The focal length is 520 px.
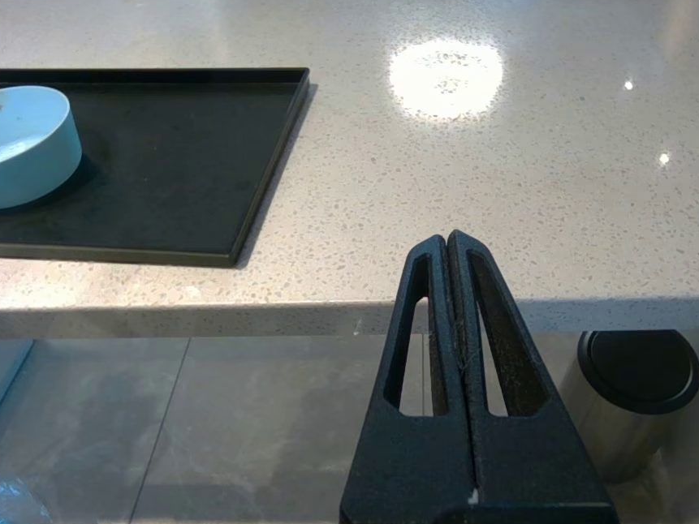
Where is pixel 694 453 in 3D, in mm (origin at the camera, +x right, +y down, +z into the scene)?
(587, 326, 812)

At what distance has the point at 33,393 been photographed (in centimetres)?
121.8

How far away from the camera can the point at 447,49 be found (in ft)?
1.679

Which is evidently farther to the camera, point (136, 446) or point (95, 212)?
point (136, 446)

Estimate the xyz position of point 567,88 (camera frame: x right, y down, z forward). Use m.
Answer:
(0.195, -0.154, 0.446)

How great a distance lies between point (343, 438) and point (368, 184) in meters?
0.778

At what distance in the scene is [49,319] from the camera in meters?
0.354

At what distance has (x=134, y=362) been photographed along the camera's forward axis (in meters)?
1.239

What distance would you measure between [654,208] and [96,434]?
3.777 ft

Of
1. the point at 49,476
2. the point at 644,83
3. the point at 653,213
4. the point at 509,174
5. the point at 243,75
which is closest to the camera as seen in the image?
the point at 653,213

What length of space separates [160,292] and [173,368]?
93.8 cm

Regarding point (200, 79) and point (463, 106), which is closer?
point (463, 106)

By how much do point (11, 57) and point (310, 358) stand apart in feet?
2.545

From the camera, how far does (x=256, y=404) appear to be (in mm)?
1129

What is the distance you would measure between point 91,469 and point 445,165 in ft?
3.369

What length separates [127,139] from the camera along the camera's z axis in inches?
18.32

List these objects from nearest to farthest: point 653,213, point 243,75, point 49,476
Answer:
point 653,213, point 243,75, point 49,476

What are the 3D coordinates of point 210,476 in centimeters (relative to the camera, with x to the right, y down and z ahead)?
(-26.7, 42.2, 104.2)

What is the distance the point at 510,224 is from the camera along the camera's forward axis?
34.9cm

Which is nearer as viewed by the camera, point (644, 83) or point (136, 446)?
point (644, 83)

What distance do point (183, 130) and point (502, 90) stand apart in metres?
0.279

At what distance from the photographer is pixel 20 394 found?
1220 millimetres

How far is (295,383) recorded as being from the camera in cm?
114.7
